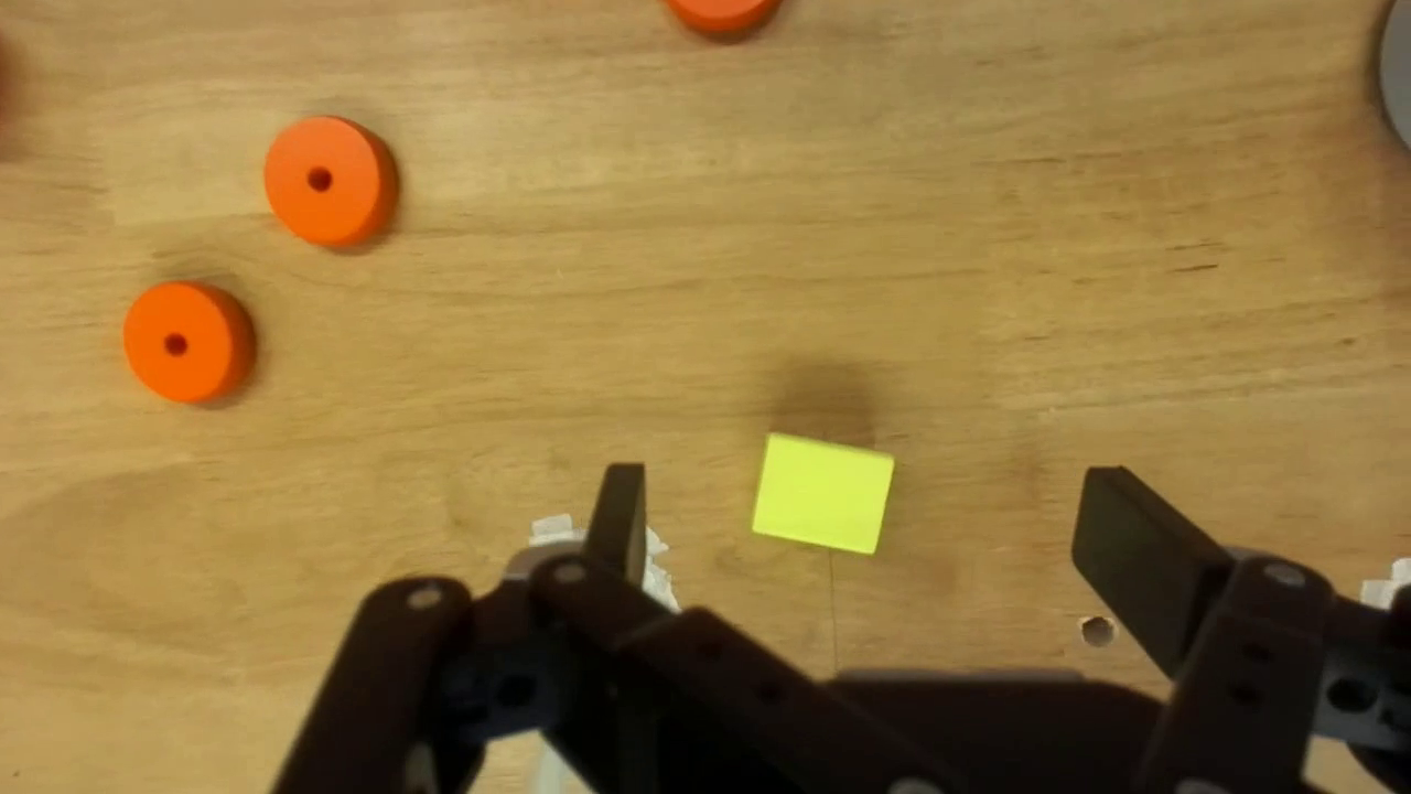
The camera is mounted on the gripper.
**Question:** Tell me how wide the yellow block is. Use cm. No need to be exact. Format: JSON
**Answer:** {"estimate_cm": 3}

